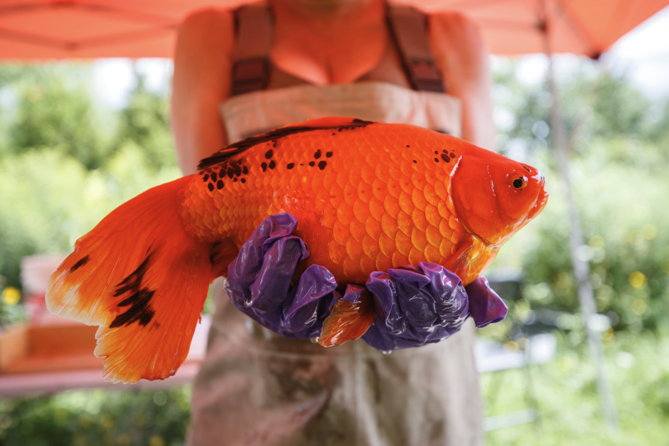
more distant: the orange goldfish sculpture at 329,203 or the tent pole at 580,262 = tent pole
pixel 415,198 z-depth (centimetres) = 38.1
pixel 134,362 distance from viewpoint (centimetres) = 36.4
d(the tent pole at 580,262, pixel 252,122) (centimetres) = 137.0
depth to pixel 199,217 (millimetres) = 410
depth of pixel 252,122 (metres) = 0.580
